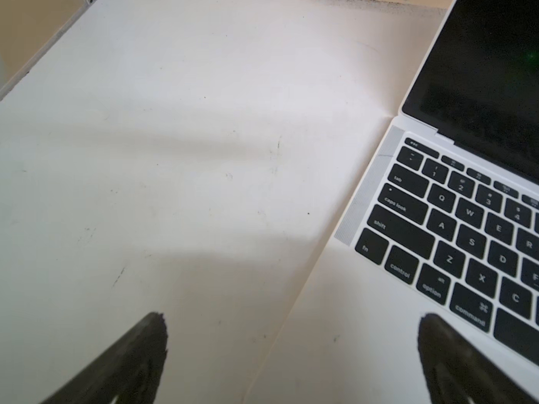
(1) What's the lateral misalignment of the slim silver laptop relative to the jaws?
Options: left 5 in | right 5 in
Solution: right 5 in
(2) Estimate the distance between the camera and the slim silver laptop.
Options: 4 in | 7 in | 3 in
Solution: 7 in
